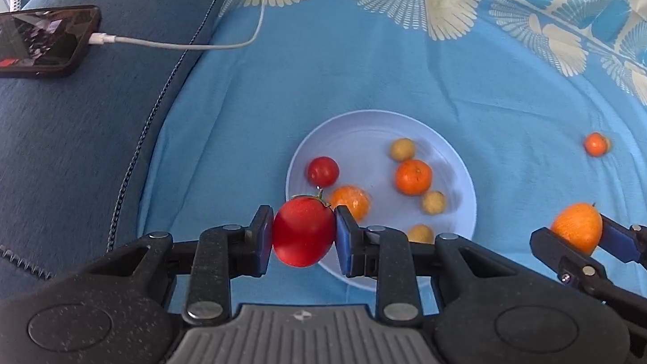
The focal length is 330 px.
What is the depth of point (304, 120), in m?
0.38
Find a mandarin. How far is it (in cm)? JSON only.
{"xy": [413, 176], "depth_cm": 31.5}
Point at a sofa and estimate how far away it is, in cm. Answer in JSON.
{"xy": [91, 102], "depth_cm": 22.8}
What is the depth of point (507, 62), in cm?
46.1
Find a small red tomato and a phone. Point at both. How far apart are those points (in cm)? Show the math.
Small red tomato: at (322, 170), depth ≈ 31.6 cm
Phone: at (28, 41), depth ≈ 19.9 cm
Offset in the image plane ≈ 27.3 cm
Depth offset = 31.6 − 19.9 = 11.7 cm
Total distance = √(offset in the image plane² + depth offset²) = √(27.3² + 11.7²) = 29.7 cm
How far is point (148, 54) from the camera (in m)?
0.30
